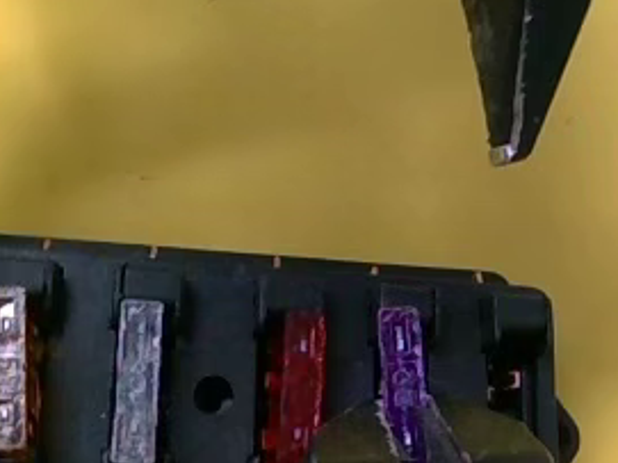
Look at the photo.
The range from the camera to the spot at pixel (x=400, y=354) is 0.108 m.
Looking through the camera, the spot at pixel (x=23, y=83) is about 0.148 m away.
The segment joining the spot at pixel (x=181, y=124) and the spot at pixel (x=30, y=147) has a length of 0.024 m.
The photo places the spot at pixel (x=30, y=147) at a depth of 0.144 m.
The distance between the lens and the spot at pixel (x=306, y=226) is 0.146 m.
